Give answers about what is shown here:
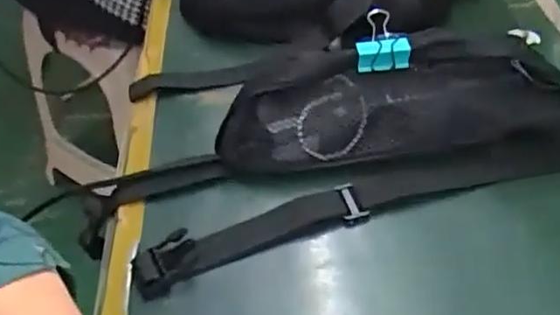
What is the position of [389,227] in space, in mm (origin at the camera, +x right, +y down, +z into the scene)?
(78, 50, 434)

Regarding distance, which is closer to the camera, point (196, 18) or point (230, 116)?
point (230, 116)

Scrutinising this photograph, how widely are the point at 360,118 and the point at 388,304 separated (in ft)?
0.470

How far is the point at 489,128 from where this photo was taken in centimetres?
46.1

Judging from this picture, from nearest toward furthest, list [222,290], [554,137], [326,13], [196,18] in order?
[222,290], [554,137], [326,13], [196,18]

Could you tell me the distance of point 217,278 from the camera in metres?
0.416

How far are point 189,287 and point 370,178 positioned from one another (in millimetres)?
150

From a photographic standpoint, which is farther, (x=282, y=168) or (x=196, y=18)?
(x=196, y=18)

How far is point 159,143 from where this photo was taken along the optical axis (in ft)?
1.792

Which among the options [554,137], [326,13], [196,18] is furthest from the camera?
[196,18]

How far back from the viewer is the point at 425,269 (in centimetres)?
40.4

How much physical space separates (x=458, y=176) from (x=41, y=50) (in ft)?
3.179

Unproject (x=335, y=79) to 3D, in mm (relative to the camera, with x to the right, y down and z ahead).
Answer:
(44, -61, 470)

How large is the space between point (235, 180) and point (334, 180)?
2.90 inches

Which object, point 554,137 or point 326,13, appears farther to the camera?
point 326,13

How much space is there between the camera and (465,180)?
0.453 meters

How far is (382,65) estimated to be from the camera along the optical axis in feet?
1.542

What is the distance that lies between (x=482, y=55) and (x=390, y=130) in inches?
3.70

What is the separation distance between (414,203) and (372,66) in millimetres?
111

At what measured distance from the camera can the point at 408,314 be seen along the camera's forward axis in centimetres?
38.5

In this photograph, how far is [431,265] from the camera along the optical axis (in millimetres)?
406

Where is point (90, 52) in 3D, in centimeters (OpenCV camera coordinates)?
(-32.1, -18.1, 108.8)

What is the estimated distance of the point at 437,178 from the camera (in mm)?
452
